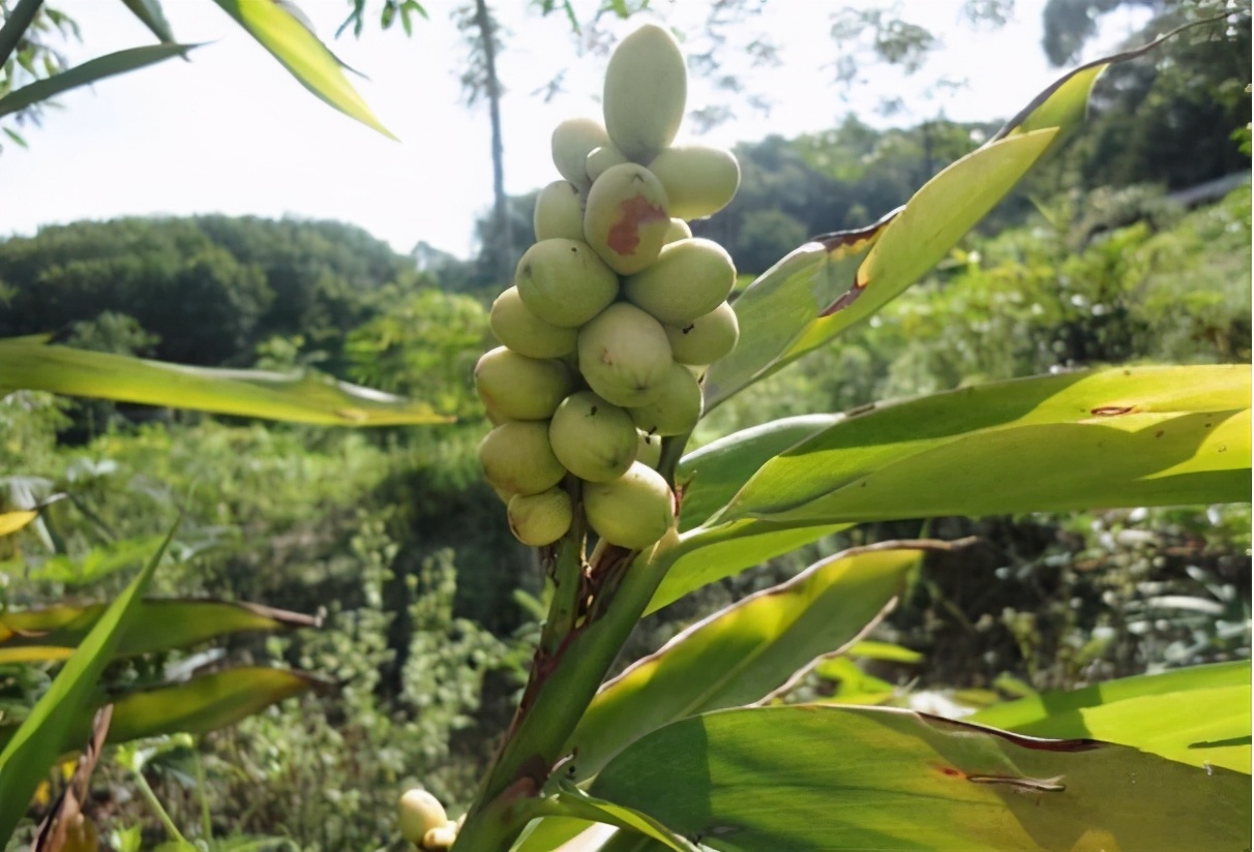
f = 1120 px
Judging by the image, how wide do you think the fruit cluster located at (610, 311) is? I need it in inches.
1.8 in

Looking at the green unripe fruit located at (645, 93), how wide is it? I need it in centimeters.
1.6 cm

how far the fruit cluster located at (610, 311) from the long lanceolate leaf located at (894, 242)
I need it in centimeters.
6.8 cm

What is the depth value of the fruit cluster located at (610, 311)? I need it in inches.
8.4 in

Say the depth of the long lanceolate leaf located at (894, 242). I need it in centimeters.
23.9 cm

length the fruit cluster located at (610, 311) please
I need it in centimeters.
10.0 cm

